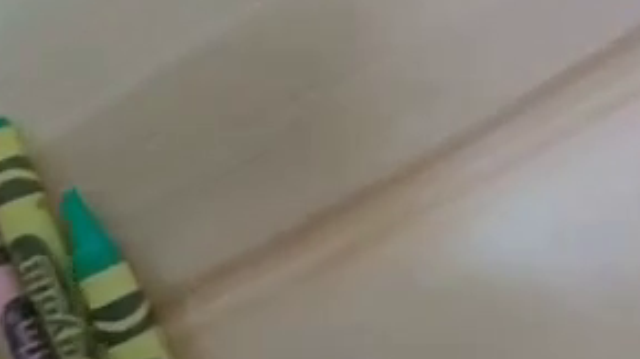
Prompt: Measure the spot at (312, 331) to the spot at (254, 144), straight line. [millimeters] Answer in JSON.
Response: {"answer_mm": 31}

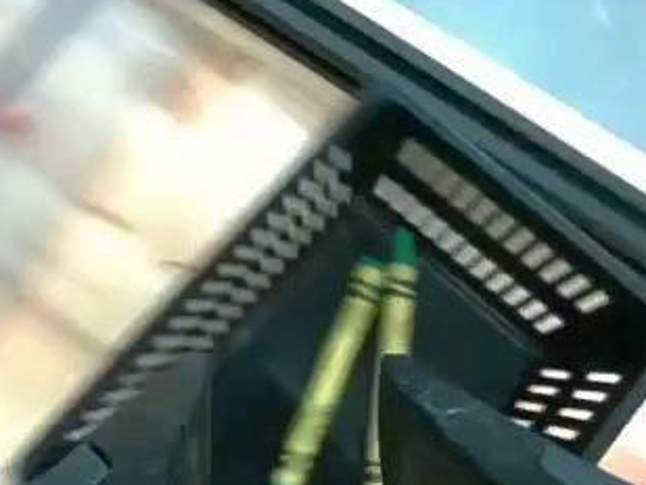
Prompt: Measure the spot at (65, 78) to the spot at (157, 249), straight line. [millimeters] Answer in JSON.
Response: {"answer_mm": 77}

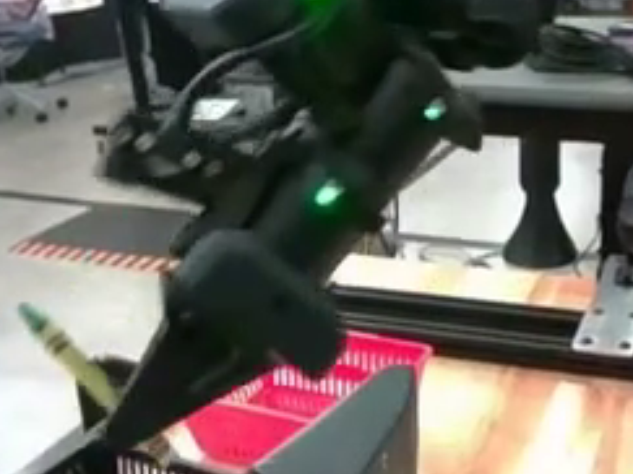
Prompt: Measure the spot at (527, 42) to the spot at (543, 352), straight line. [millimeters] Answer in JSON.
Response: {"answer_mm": 337}

